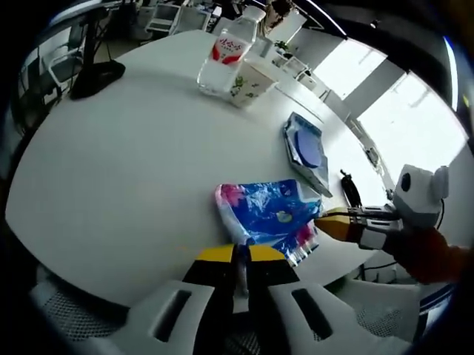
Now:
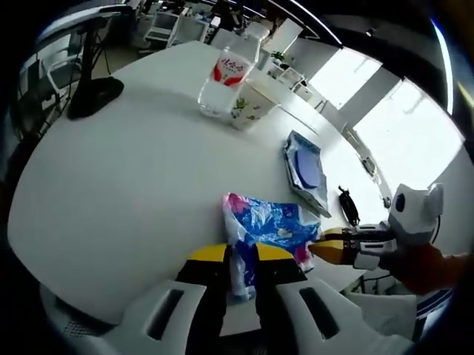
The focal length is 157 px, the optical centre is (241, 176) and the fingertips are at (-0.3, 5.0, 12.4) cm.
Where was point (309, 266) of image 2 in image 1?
[313, 244]
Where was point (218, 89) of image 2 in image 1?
[216, 68]
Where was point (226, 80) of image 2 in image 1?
[224, 59]
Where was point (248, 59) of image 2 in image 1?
[246, 40]
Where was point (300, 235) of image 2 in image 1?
[300, 216]
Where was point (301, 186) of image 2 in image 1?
[300, 162]
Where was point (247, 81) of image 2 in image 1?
[246, 61]
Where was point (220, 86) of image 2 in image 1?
[218, 65]
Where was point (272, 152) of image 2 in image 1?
[272, 132]
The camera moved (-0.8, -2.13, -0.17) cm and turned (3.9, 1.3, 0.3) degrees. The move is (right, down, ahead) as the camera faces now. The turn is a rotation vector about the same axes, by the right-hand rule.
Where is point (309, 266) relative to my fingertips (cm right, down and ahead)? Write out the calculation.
In image 1: (313, 244)
Lens distortion: too large to triangulate
Estimated depth ≈ 15.9 cm
Right of the camera ≈ 8.4 cm
Down from the camera ≈ 11.3 cm
From the fingertips = (right, down, depth) − fingertips = (8.4, 11.3, 15.9) − (-0.3, 5.0, 12.4) = (8.7, 6.3, 3.5) cm
Between the fingers? no
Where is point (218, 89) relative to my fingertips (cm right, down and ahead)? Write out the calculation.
In image 1: (216, 68)
Lens distortion: too large to triangulate
Estimated depth ≈ 21.1 cm
Right of the camera ≈ -3.6 cm
Down from the camera ≈ -13.3 cm
From the fingertips = (right, down, depth) − fingertips = (-3.6, -13.3, 21.1) − (-0.3, 5.0, 12.4) = (-3.3, -18.3, 8.7) cm
Between the fingers? no
